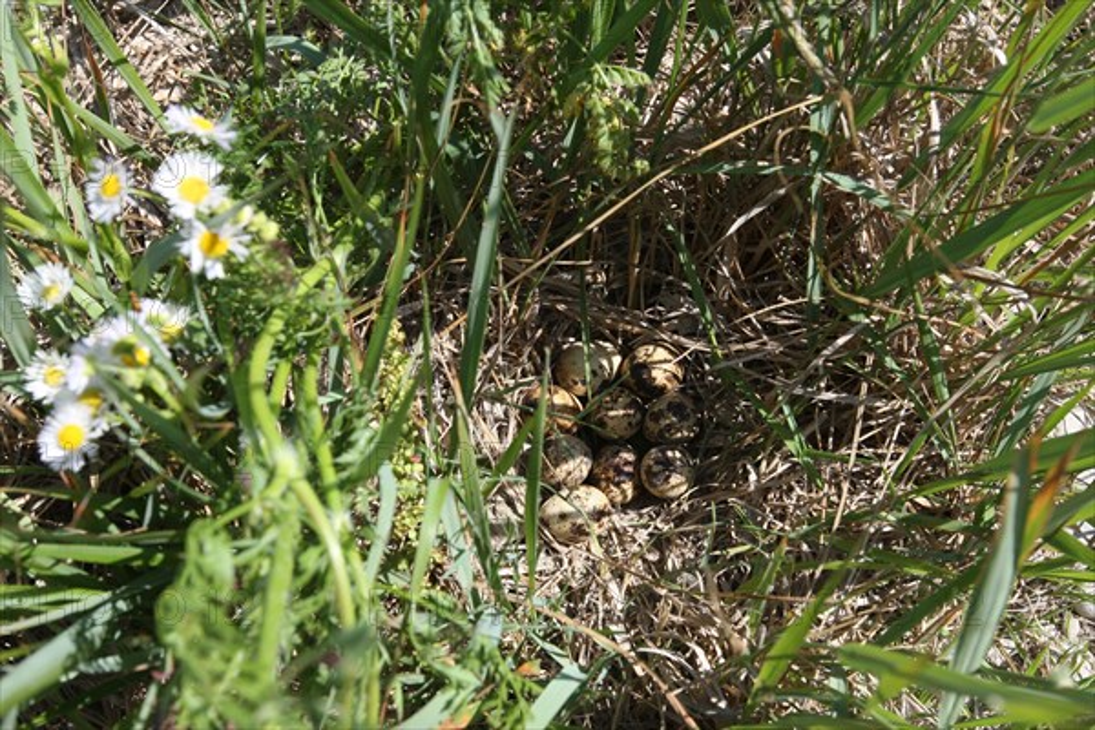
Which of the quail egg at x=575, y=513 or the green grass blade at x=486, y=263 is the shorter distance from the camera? green grass blade
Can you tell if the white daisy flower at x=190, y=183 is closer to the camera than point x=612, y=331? Yes
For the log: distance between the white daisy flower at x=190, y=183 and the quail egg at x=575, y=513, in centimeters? 23.8
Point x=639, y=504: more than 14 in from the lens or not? Yes
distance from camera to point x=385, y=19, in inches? 24.1
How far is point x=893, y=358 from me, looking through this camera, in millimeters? 695
